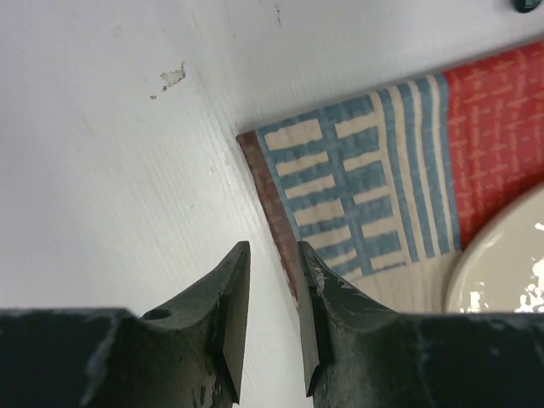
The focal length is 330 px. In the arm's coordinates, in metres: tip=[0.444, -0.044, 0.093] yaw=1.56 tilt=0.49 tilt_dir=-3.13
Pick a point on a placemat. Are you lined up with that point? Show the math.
Placemat: at (388, 178)
Spot straight below the gripper: (274, 193)
Gap right in the picture ≈ 0.073 m
Gap up in the picture ≈ 0.008 m
Picture right, in the arm's axes = (cos(yaw), sin(yaw)) = (cos(1.56), sin(1.56)) = (0.011, 1.000)
Picture up, in the arm's axes = (-sin(yaw), cos(yaw)) = (-1.000, 0.011)
Move = gap right · picture right + gap up · picture up = 0.073 · (0.011, 1.000) + 0.008 · (-1.000, 0.011) = (-0.007, 0.073) m
Target = tip + move = (0.444, -0.044) + (-0.007, 0.073) = (0.437, 0.029) m
Length of the move = √((-0.007)² + 0.073²) = 0.073 m
Lined up (within 0.02 m)? 0.073 ≥ 0.02, so no
